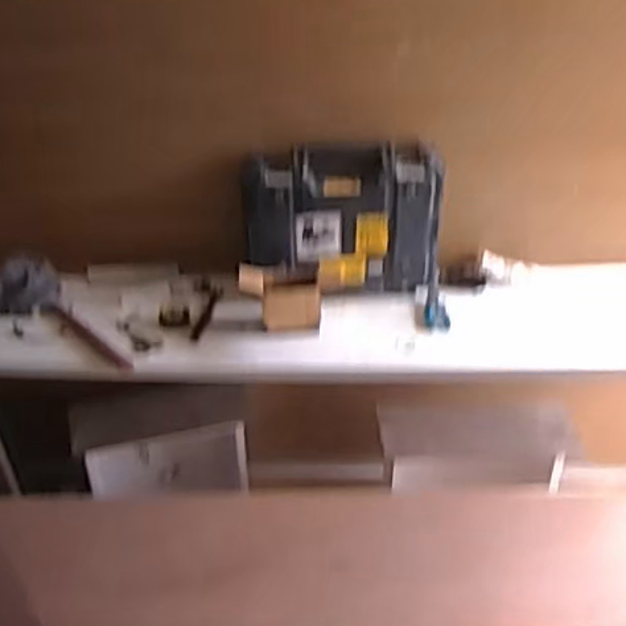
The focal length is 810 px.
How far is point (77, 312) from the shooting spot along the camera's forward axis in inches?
73.59

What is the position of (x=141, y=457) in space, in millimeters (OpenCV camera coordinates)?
(-465, 392, 2144)

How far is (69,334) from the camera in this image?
183.2cm

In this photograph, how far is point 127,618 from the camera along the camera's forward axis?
2.065 metres

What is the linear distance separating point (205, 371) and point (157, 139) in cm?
59.7

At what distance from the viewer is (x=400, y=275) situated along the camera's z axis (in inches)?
74.05

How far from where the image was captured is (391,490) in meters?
1.994

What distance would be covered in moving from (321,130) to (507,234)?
0.503m

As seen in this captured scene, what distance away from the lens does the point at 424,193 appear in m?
1.790

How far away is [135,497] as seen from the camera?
2.157m

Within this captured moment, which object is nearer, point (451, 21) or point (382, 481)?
point (451, 21)

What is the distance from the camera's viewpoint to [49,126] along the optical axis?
6.387 feet

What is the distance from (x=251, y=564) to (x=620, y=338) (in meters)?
1.065

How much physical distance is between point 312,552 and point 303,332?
64.9cm

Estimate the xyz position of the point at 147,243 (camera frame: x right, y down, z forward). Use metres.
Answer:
(-0.417, -0.172, 2.035)

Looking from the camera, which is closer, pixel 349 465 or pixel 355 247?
pixel 355 247

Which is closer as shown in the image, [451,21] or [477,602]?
[451,21]

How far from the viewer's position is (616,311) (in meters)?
1.938

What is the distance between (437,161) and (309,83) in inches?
12.88

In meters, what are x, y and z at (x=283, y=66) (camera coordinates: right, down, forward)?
(-0.068, -0.528, 1.822)

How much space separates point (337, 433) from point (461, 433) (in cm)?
30.4
